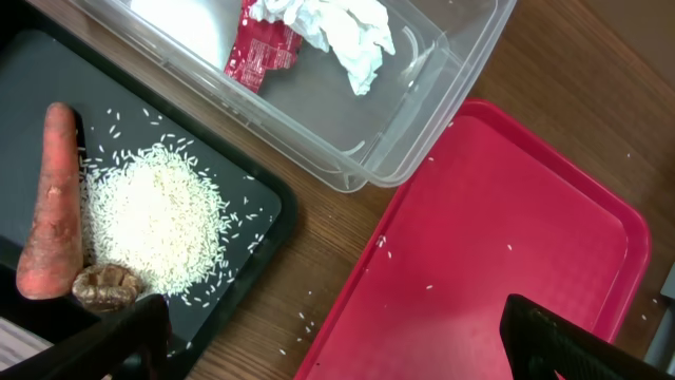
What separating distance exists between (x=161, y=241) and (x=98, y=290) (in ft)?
0.183

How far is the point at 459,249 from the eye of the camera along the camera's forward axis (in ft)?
1.132

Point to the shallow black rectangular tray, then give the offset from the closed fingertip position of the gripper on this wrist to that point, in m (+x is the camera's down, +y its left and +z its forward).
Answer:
[264, 201], offset (-0.025, 0.065, 0.210)

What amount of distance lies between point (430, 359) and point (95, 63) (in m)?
0.400

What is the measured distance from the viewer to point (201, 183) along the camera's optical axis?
0.293 meters

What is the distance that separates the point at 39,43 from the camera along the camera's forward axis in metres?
0.269

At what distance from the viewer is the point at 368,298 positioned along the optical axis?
0.325m

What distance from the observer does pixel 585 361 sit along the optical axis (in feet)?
0.211

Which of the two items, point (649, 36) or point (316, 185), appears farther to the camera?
point (649, 36)

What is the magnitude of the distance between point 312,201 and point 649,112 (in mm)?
417

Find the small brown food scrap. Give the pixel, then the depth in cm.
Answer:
[105,285], 25.4 cm

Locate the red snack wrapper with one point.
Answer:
(262, 48)

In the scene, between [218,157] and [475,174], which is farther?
[475,174]

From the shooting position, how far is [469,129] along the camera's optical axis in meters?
0.349

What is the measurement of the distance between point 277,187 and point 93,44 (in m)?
0.189

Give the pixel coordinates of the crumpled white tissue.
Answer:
(338, 25)

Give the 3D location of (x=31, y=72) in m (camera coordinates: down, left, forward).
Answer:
(-0.094, 0.243, 0.268)

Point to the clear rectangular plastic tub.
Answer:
(423, 137)

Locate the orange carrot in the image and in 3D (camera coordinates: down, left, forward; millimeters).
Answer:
(53, 206), at (11, 208, 246)

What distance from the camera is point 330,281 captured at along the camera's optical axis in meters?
0.320

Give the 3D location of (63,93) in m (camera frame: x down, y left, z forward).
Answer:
(-0.078, 0.221, 0.272)

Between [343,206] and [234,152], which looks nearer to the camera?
[234,152]

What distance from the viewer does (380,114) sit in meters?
0.324
